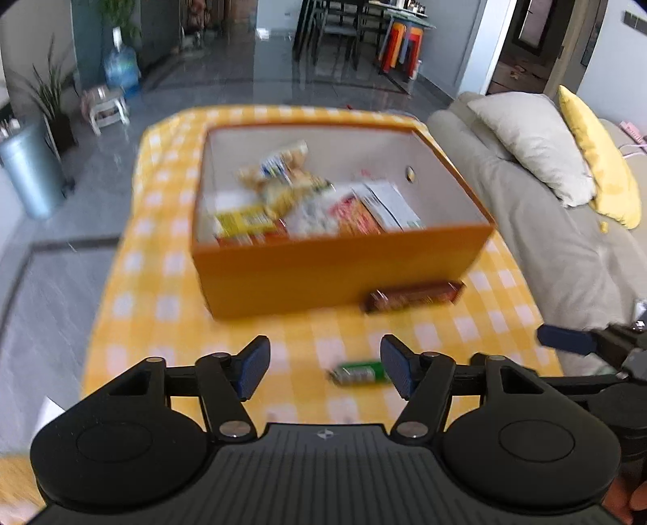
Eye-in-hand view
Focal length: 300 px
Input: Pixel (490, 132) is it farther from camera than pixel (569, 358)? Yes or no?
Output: Yes
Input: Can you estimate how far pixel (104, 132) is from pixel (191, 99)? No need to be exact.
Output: Around 61 cm, point to point.
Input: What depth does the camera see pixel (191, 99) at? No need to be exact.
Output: It's 159 cm away.
